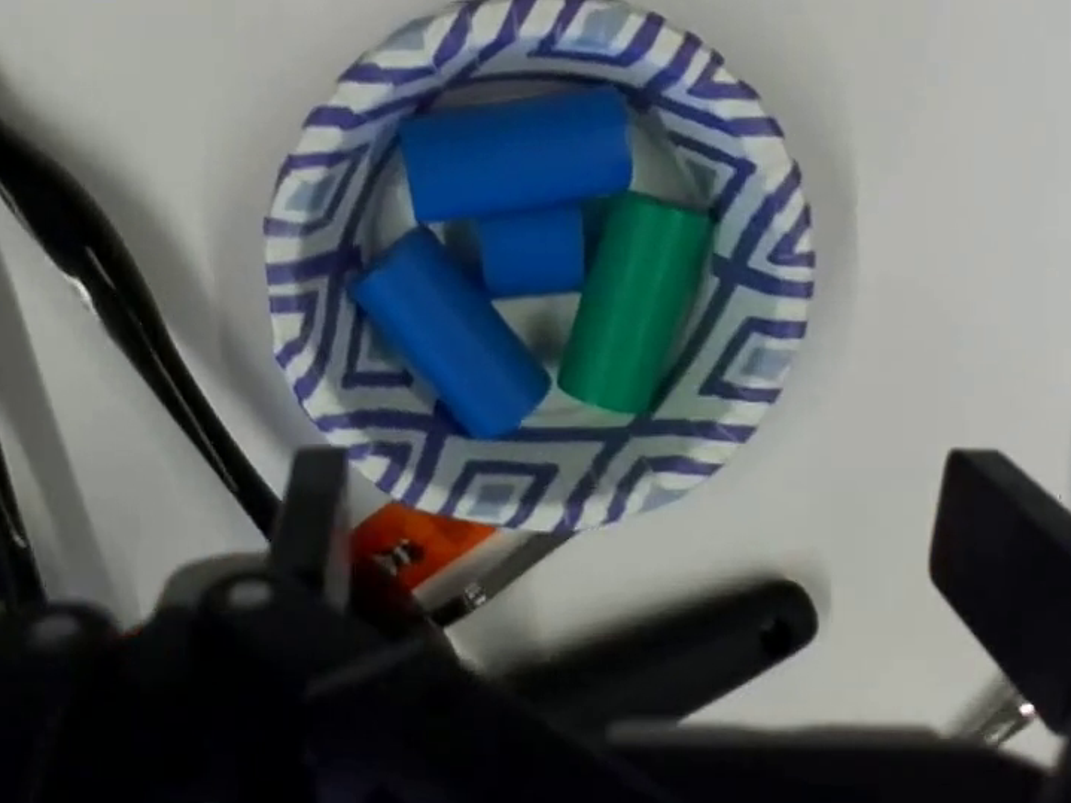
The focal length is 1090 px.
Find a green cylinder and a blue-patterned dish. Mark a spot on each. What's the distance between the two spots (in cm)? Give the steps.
Green cylinder: at (639, 301), depth ≈ 30.8 cm
Blue-patterned dish: at (755, 349), depth ≈ 30.7 cm
Difference in the image plane ≈ 3.5 cm
Depth difference = 30.8 − 30.7 = 0.1 cm
Straight-line distance = √(difference in the image plane² + depth difference²) = √(3.5² + 0.1²) = 3.5 cm
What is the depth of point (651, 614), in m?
0.364
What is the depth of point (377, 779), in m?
0.089
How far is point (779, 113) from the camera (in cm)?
31.8
